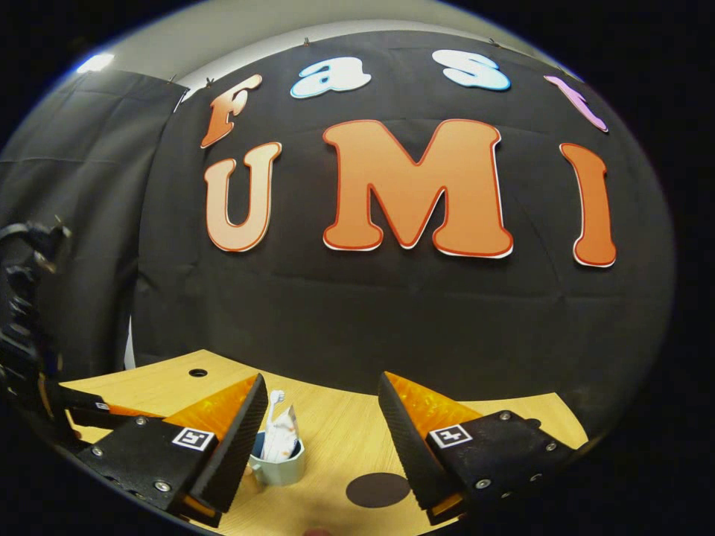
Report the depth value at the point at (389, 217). Depth: 40.8 centimeters.
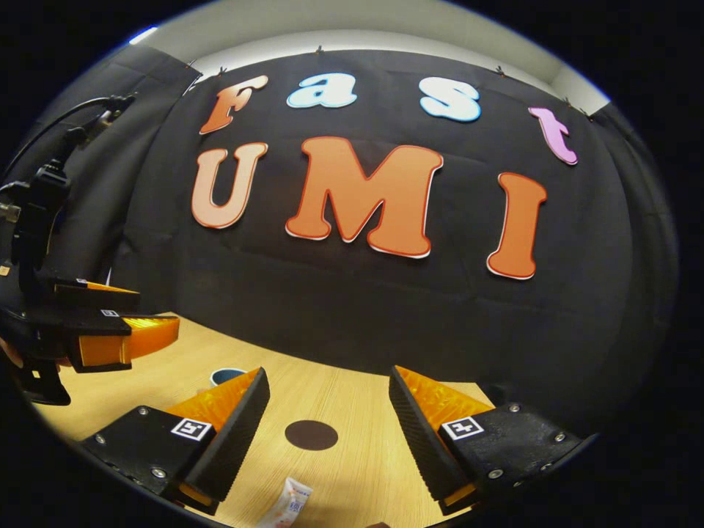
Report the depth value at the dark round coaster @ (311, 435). Depth: 28.0 centimeters.
